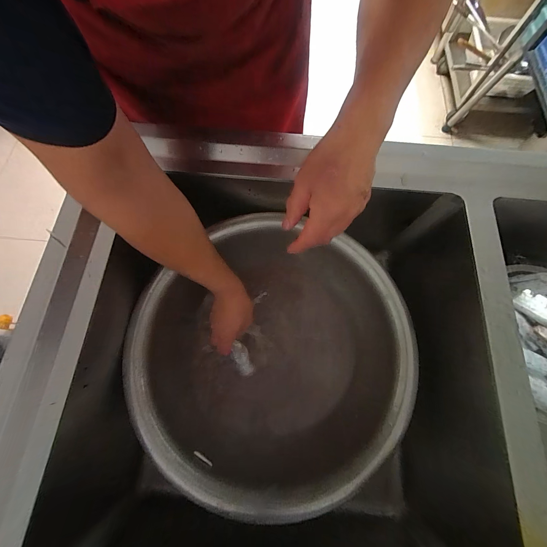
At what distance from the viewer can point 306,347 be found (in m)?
0.507

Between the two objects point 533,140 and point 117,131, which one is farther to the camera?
point 533,140

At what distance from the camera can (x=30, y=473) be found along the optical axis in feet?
0.874

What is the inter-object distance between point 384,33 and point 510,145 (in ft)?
5.599

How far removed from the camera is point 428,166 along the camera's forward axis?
163.4cm

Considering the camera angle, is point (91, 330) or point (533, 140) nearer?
point (91, 330)

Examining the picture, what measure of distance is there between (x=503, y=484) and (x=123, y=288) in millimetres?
543

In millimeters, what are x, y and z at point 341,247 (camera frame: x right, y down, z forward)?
(126, -49, 462)

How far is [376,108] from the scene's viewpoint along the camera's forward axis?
25.1 centimetres

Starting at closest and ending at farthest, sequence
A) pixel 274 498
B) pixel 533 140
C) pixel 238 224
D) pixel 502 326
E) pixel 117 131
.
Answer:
1. pixel 117 131
2. pixel 502 326
3. pixel 274 498
4. pixel 238 224
5. pixel 533 140

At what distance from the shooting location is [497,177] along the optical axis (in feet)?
4.467

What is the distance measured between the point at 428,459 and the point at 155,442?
44.5cm

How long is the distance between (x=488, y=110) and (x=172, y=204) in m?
1.887

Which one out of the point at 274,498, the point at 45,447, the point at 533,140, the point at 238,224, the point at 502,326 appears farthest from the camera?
the point at 533,140

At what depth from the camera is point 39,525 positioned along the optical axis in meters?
0.264

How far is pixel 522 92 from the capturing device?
1.281 m

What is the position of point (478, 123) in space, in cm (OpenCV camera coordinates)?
(117.6, -86.0, 142.5)

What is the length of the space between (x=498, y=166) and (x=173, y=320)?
5.943ft

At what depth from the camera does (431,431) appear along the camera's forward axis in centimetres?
42.4

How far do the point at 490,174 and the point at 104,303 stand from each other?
1.877m

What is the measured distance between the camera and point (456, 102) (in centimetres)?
136.5

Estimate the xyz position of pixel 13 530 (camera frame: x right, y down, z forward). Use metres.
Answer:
(-0.263, 0.260, 0.252)

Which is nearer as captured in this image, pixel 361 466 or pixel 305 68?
pixel 361 466
